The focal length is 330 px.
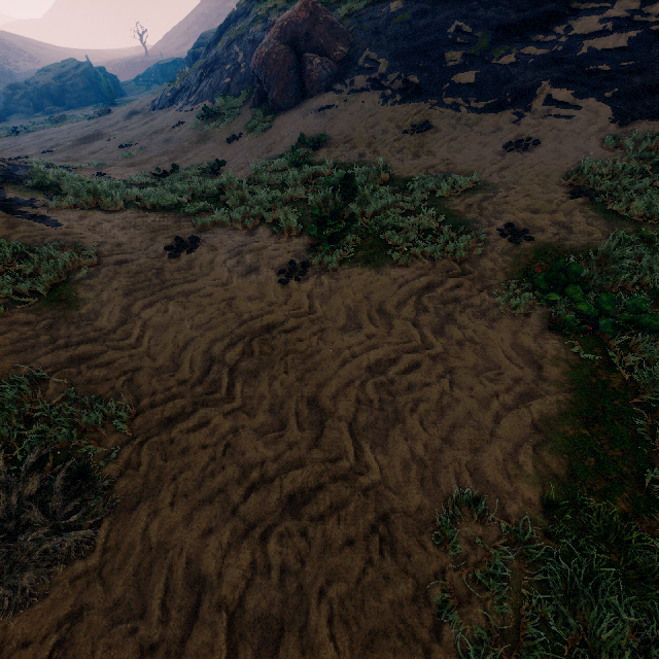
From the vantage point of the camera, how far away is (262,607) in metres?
1.91

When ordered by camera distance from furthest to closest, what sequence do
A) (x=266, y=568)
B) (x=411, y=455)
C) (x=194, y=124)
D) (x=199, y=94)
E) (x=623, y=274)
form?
1. (x=199, y=94)
2. (x=194, y=124)
3. (x=623, y=274)
4. (x=411, y=455)
5. (x=266, y=568)

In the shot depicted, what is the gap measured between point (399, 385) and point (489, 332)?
1.13m

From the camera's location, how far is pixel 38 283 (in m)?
4.15

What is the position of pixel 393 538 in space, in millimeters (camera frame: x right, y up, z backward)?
(408, -1321, -2088)

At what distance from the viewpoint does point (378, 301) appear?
12.8 ft

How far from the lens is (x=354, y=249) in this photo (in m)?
4.93

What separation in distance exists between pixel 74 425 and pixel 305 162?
797cm

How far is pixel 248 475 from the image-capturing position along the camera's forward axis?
2.53 meters

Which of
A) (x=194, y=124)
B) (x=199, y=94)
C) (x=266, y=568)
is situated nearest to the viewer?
(x=266, y=568)

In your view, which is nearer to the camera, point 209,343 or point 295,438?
point 295,438

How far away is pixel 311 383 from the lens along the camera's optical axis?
122 inches

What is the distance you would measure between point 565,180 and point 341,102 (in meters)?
8.06

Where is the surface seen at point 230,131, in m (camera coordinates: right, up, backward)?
(-3.83, 7.64, -12.70)

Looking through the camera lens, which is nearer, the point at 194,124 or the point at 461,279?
the point at 461,279

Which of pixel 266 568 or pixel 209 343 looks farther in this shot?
pixel 209 343

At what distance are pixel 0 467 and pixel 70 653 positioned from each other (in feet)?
4.60

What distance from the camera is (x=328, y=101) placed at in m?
11.2

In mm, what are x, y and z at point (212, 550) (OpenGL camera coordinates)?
(-765, -1447, -2158)

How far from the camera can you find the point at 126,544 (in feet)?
7.46

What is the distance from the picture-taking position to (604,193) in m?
5.03

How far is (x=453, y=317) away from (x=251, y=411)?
2281 mm

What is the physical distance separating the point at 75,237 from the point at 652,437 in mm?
7428
